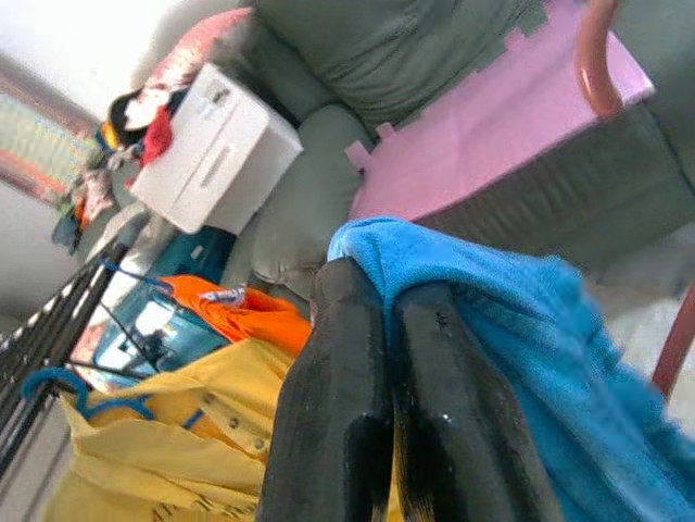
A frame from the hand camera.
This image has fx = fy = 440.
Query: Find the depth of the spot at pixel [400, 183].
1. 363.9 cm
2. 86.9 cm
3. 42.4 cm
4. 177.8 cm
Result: 2.
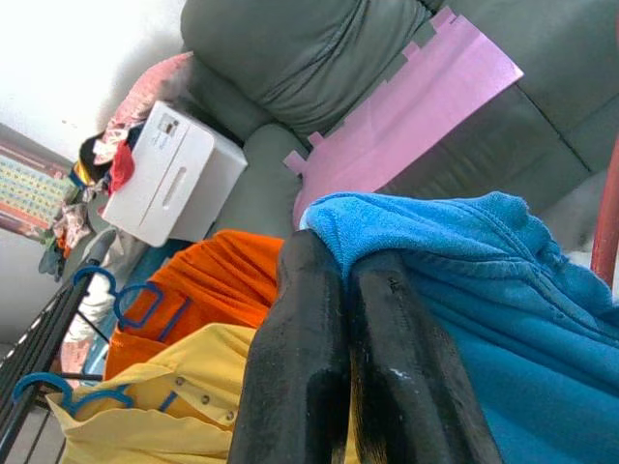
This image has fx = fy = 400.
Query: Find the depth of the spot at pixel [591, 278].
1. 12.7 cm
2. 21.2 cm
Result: 1.
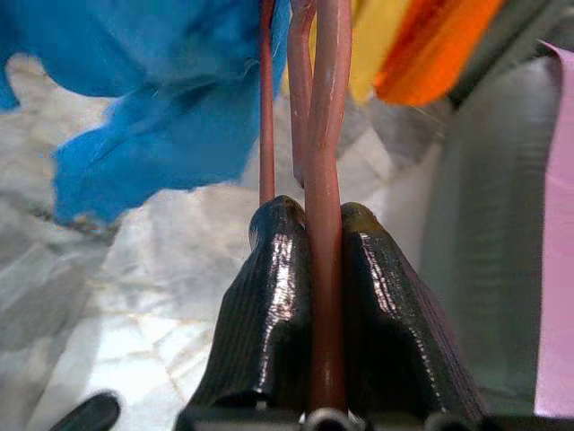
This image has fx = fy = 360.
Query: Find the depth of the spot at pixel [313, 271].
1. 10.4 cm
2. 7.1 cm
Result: 2.
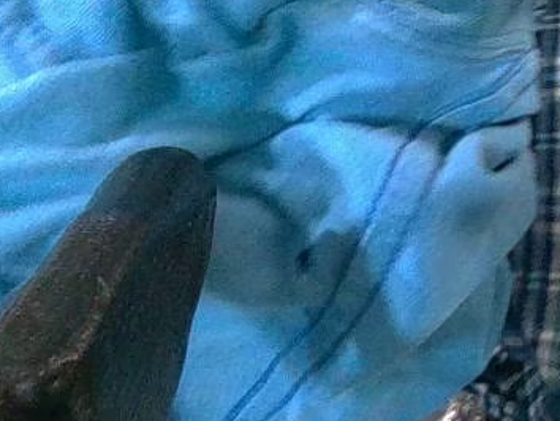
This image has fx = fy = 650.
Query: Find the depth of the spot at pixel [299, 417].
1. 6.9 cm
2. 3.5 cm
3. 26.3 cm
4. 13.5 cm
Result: 4.
